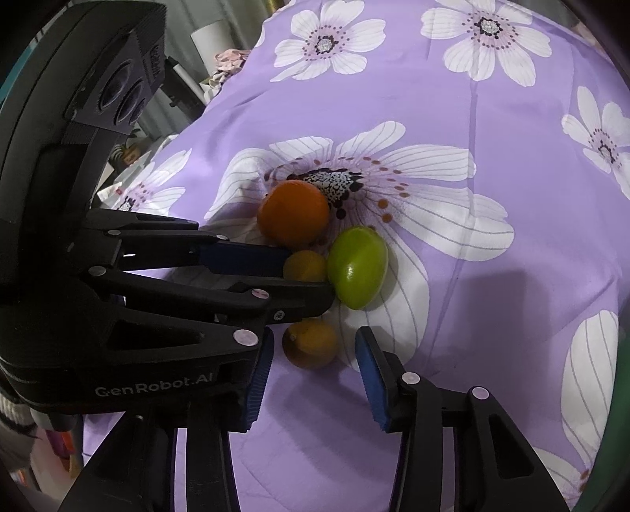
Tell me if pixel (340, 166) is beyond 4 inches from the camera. yes
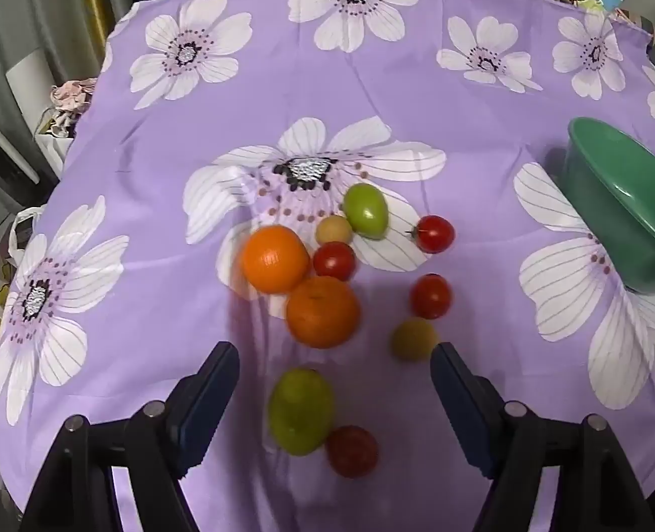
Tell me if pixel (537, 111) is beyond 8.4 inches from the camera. yes
